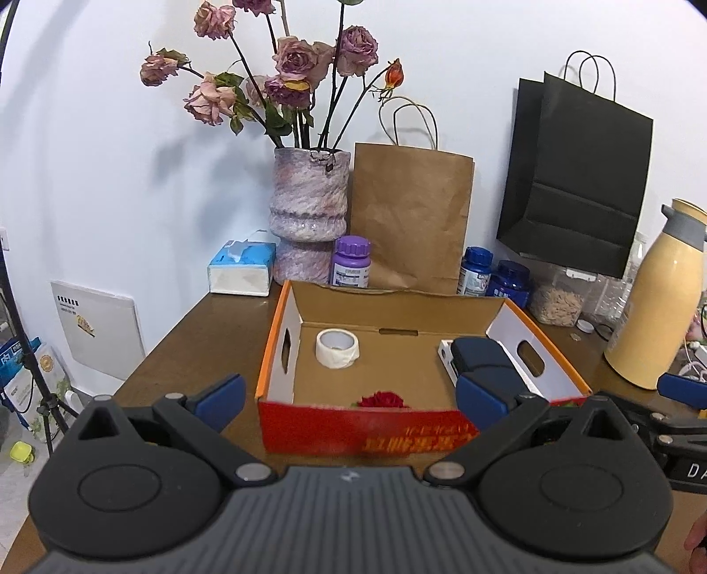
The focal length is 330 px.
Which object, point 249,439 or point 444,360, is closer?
point 249,439

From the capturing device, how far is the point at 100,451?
0.172 ft

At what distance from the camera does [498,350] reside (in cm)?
37.1

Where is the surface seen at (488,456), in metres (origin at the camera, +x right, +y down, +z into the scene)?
(0.031, 0.037, 0.063)

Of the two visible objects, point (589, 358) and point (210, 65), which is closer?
point (589, 358)

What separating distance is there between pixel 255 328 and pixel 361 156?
1.083 ft

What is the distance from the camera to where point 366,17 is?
44.8 cm

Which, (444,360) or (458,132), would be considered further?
(458,132)

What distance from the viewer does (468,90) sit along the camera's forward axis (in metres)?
0.496

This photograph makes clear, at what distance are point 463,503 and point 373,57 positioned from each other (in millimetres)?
455

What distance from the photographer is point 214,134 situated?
0.574 metres

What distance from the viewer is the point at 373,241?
0.573 m

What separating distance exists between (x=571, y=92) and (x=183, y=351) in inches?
28.44

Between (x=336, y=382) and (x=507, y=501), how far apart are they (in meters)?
0.332

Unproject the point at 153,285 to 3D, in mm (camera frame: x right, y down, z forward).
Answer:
(-504, -25, 735)

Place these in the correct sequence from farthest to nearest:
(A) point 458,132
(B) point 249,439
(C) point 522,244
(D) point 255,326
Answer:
1. (A) point 458,132
2. (C) point 522,244
3. (D) point 255,326
4. (B) point 249,439

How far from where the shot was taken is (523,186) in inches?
19.19

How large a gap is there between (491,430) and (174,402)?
91 mm

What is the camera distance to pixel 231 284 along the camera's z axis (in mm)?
521

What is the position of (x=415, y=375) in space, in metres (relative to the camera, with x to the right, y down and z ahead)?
(0.079, 0.100, 0.396)

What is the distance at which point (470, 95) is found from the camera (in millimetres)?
499

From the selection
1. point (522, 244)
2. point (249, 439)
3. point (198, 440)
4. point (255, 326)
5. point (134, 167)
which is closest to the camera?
point (198, 440)

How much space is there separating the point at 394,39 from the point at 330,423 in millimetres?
616
